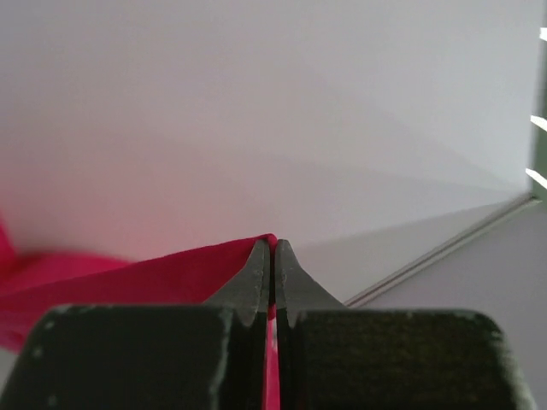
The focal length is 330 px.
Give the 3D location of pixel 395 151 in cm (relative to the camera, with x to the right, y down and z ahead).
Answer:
(19.3, -8.4, 53.2)

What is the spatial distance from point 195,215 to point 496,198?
0.718 meters

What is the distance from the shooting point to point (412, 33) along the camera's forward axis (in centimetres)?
38.6

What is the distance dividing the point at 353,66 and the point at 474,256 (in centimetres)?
74.4

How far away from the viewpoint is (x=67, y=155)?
14.17 inches

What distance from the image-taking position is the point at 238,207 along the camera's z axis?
0.507 meters

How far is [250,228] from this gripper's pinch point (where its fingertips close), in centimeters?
40.9

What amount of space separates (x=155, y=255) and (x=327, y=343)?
1.775 ft

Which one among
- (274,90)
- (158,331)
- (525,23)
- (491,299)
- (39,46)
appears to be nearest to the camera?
(158,331)

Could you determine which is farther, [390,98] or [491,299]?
[491,299]

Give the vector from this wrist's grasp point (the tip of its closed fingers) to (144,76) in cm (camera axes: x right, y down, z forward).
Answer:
(-12.3, -14.0, 16.7)

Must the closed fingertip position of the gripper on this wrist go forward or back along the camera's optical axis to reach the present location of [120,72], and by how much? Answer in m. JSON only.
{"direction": "forward", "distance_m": 0.158}

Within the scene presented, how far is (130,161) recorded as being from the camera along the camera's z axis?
1.274 ft

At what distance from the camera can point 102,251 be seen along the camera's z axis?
0.486 metres

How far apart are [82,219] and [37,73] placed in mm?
202

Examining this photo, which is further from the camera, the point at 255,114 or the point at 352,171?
the point at 352,171

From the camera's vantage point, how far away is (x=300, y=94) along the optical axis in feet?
1.286

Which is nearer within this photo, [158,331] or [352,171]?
[158,331]

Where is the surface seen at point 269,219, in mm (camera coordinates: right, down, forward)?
(-9, 25, 554)

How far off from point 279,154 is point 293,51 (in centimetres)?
13.9

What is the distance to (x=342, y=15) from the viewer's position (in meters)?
0.340

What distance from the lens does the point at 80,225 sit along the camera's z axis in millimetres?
439

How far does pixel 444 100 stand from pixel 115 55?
43.8cm

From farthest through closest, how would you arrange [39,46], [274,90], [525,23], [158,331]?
[525,23] → [274,90] → [39,46] → [158,331]

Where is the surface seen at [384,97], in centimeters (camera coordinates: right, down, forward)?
(14.6, -14.2, 44.2)

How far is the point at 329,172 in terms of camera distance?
513 mm

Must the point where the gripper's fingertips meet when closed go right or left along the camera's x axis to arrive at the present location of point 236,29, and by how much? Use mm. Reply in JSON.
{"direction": "left", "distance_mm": 35}
